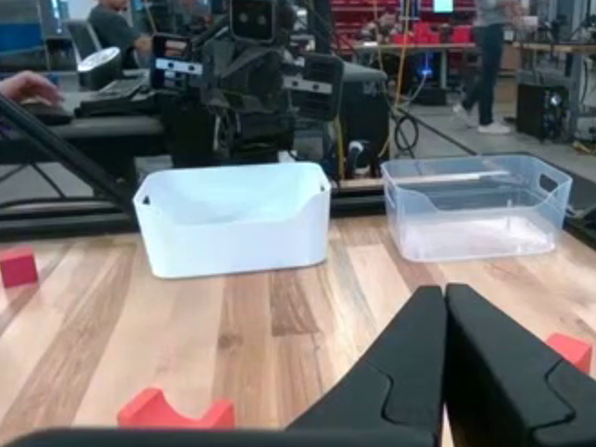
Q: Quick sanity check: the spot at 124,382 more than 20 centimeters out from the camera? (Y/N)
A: Y.
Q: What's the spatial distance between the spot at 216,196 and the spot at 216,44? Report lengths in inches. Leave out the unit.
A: 8.1
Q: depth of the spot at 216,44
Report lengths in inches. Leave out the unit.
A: 22.2
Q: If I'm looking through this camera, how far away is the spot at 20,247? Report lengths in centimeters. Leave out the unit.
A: 73.9
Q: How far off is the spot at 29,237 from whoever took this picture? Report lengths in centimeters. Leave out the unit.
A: 75.5
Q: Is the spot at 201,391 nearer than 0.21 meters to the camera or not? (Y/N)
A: N.
